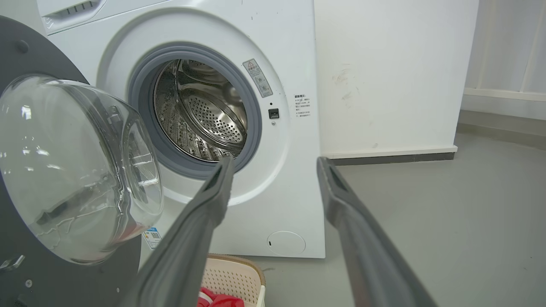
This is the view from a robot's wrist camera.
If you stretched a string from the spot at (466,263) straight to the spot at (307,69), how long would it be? 70.3 centimetres.
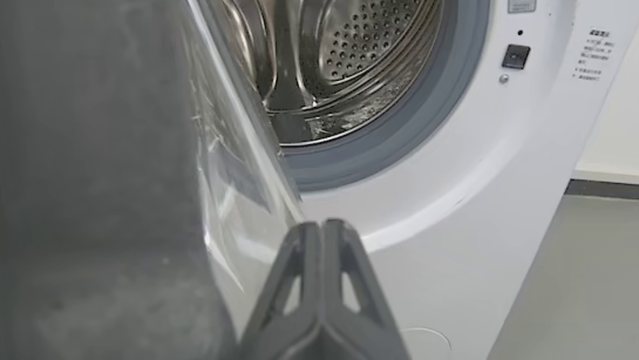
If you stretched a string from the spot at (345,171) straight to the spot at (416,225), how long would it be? 9.9 centimetres.
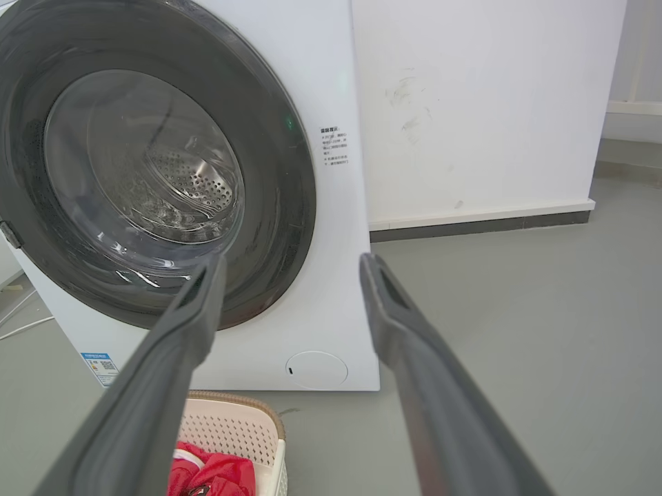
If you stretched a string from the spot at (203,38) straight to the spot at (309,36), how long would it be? 11.0 centimetres.
